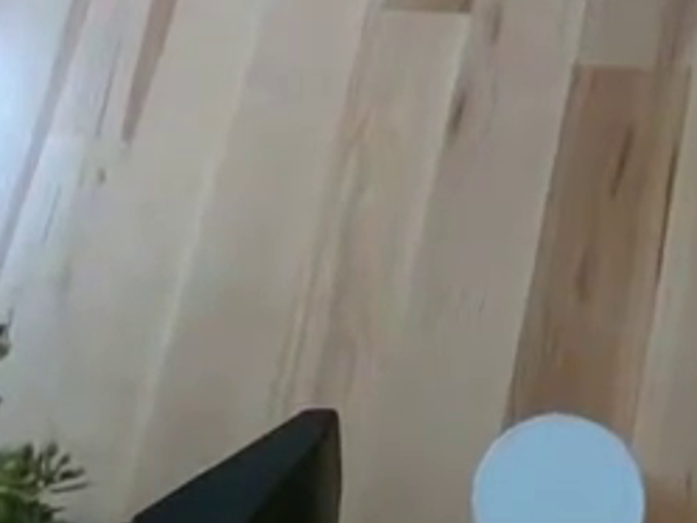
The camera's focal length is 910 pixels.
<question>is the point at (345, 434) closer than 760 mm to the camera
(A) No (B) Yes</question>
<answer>(B)</answer>
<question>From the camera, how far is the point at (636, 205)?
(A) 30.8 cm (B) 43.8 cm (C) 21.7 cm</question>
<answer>(A)</answer>
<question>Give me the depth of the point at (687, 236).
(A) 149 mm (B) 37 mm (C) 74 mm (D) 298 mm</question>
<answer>(D)</answer>
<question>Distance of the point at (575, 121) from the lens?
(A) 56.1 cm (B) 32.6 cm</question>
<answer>(B)</answer>
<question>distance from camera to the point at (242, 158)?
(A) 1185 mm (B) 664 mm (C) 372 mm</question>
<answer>(C)</answer>
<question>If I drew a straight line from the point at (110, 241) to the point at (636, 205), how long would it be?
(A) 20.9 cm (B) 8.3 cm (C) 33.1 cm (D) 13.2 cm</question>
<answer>(A)</answer>
